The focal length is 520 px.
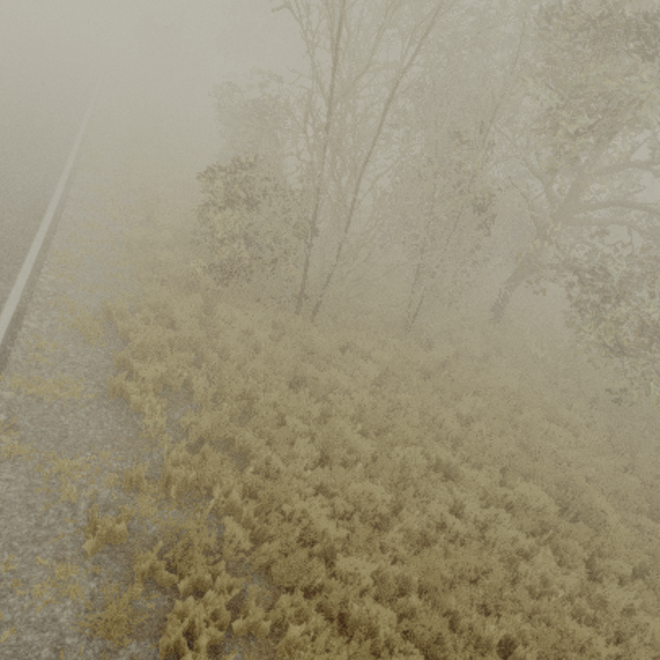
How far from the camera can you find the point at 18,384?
7.76 m

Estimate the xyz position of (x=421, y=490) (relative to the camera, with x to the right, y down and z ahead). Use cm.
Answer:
(155, 269, 883)

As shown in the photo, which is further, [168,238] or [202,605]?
[168,238]

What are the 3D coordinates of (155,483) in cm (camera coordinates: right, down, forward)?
(-237, 208, 708)

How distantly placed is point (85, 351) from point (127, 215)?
765cm

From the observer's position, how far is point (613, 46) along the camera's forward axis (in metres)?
9.27

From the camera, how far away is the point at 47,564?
5.69m

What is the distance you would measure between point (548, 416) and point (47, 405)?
1078cm

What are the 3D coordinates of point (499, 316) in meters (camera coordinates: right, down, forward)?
(5.64, -0.47, 17.29)

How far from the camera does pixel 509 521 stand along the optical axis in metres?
8.76

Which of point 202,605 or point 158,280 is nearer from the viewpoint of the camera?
point 202,605

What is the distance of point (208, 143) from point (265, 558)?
83.3ft

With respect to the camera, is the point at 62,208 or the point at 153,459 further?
the point at 62,208

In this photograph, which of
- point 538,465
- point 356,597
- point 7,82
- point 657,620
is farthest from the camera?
point 7,82

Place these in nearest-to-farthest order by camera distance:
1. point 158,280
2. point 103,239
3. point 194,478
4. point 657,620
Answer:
point 194,478
point 657,620
point 158,280
point 103,239

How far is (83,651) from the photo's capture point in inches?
200

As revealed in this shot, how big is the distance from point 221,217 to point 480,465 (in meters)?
7.42

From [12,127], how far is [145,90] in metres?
20.0

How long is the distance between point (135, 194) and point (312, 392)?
11.1 m

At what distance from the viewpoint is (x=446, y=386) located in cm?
1174

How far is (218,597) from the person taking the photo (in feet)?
18.5

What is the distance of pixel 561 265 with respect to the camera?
15216 millimetres
